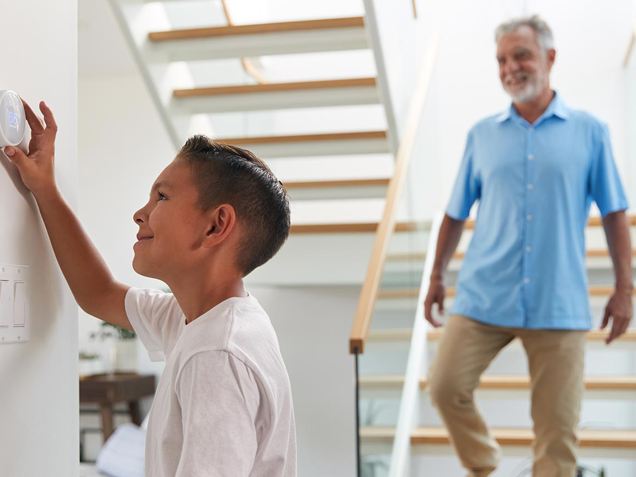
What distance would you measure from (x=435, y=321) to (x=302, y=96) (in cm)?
137

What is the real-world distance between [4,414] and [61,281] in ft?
0.83

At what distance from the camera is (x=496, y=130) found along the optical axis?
2.58 m

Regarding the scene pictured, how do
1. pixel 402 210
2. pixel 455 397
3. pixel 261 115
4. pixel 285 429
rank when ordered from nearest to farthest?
1. pixel 285 429
2. pixel 455 397
3. pixel 402 210
4. pixel 261 115

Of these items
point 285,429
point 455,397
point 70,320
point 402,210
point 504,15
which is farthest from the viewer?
point 504,15

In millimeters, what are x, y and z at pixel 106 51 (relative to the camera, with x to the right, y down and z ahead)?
(-1583, -1405, 5891)

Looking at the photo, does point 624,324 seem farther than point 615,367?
No

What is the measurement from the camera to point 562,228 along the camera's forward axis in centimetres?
242

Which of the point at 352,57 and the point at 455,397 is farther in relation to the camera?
the point at 352,57

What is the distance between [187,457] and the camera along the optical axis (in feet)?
2.87

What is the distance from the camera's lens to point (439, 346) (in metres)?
2.49

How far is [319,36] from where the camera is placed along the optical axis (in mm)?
3303

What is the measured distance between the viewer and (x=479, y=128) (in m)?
2.63

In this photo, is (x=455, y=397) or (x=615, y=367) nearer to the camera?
(x=455, y=397)

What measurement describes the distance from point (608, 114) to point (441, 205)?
1.36 meters

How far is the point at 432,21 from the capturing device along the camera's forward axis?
215 inches

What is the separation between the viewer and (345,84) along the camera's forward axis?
3504 millimetres

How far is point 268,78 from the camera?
515 cm

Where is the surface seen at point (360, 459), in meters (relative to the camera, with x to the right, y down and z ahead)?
(0.14, 0.72, 2.55)

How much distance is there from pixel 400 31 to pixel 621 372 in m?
2.26

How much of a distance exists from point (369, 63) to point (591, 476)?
3.13 meters

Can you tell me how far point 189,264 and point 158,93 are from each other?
244 centimetres

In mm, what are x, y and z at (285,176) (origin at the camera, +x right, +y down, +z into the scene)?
(-219, -411, 5253)
